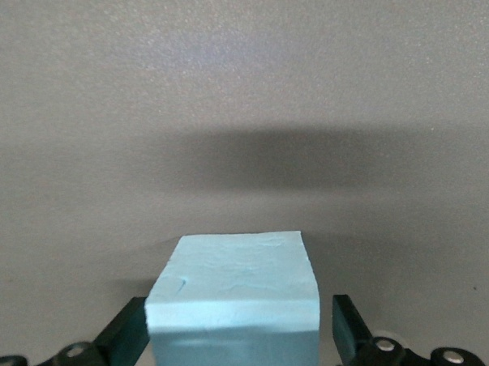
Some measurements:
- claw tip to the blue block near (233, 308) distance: 64 millimetres
